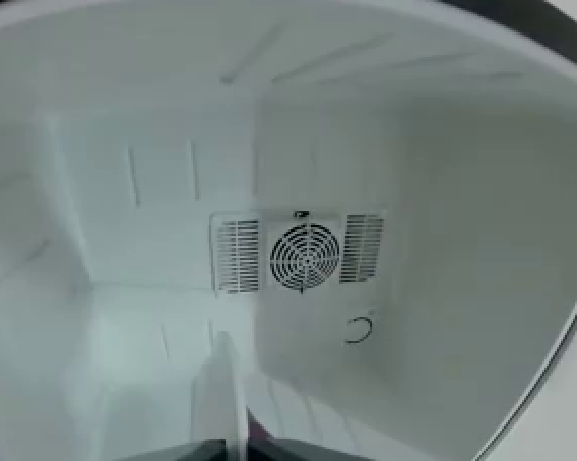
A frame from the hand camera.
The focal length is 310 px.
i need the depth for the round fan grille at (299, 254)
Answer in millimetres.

366

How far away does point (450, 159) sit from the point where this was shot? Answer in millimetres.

313

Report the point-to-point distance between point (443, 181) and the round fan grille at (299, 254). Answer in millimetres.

176

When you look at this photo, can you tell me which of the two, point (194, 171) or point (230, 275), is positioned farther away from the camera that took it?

point (230, 275)

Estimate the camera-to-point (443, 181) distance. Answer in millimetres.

324

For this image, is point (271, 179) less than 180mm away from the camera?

no

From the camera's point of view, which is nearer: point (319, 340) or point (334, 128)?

point (334, 128)

